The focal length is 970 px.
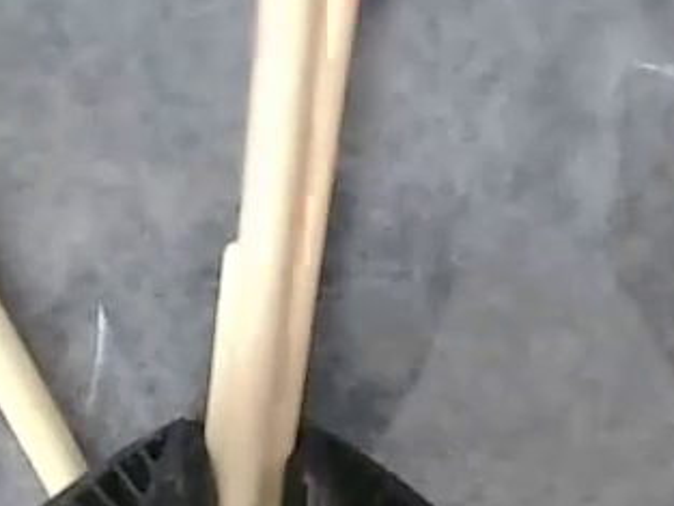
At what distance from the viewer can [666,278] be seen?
11.7cm

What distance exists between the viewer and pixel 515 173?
112mm

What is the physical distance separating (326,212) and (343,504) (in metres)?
0.033

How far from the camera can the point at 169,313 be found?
0.116 metres

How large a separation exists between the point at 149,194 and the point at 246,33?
0.070 ft

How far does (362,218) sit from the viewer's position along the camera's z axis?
4.45 inches

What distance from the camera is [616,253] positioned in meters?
0.115

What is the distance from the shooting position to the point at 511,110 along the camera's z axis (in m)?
0.110

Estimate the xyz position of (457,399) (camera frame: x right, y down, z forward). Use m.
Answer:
(0.015, 0.018, 0.121)

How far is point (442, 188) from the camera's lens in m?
0.112

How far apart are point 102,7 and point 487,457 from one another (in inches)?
2.81

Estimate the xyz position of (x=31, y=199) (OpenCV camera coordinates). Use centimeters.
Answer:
(-3.5, -0.6, 11.1)

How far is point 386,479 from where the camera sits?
0.111m

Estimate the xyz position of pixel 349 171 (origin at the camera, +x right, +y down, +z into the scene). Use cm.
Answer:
(0.1, -0.9, 11.1)

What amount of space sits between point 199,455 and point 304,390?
0.015m

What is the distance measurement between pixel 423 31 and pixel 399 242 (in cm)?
2.4

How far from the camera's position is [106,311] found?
4.55 inches

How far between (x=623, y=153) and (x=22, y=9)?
6.8 cm
